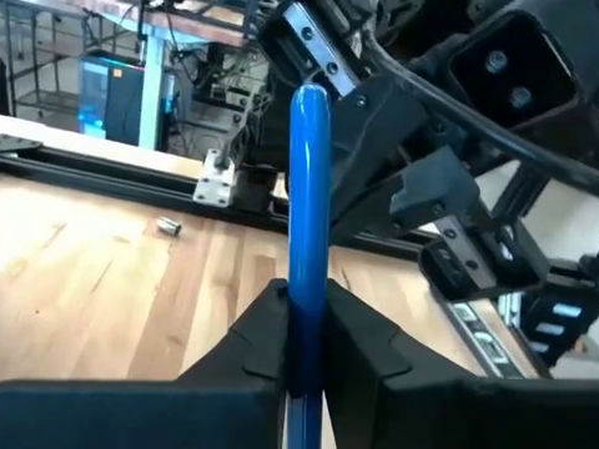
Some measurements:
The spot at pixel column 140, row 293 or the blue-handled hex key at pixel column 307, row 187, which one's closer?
That's the blue-handled hex key at pixel column 307, row 187.
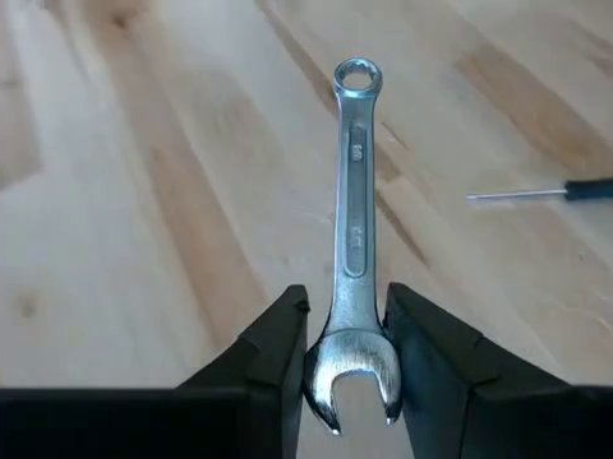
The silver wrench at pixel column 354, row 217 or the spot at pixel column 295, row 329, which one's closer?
That's the spot at pixel column 295, row 329.
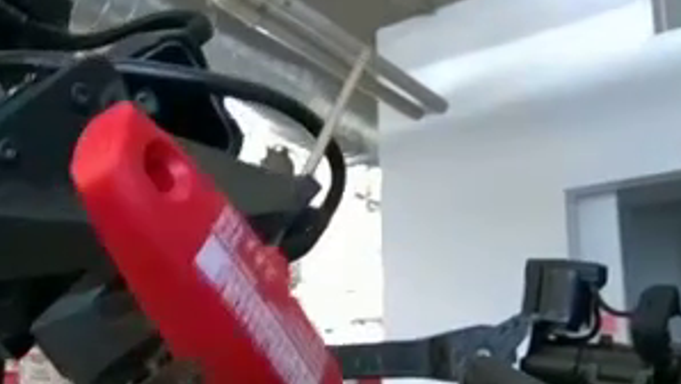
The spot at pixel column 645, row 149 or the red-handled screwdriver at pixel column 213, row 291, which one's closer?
That's the red-handled screwdriver at pixel column 213, row 291.
